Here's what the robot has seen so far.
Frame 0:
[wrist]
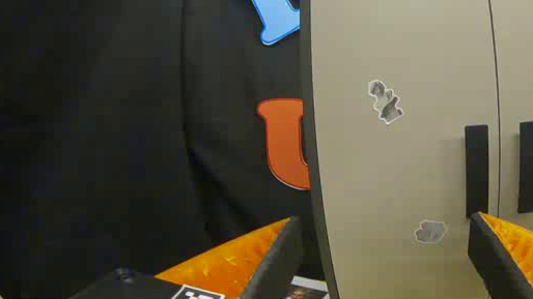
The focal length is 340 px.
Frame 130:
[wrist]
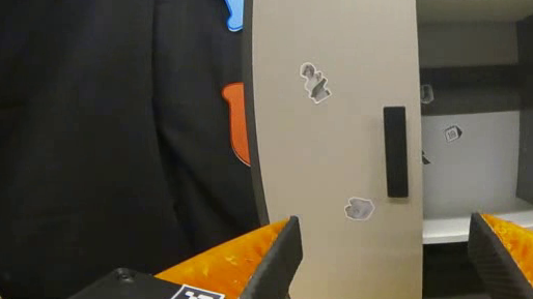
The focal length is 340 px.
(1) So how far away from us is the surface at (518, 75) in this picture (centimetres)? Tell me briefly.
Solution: Maybe 53.6 cm.
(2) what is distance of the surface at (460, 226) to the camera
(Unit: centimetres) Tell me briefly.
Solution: 49.1 cm.
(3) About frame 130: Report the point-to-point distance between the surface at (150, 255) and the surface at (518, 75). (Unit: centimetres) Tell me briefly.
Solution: It comes to 119.3 cm.
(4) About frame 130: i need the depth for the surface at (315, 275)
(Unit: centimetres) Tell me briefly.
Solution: About 55.1 cm from the camera.
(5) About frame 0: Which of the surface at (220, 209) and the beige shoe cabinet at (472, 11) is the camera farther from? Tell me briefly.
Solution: The surface at (220, 209) is deeper.
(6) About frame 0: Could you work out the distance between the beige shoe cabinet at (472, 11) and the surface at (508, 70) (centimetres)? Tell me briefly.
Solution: ~9.9 cm
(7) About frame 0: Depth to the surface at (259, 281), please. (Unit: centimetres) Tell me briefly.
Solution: Depth: 11.2 cm.
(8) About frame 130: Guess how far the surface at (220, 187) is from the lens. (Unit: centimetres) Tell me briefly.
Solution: Depth: 109.2 cm.
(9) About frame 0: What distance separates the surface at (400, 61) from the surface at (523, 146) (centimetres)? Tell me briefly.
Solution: I get 20.4 cm.
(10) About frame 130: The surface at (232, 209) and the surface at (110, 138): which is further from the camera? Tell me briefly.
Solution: The surface at (232, 209).
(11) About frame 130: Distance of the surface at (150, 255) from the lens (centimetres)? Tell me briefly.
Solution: It's 100.7 cm away.
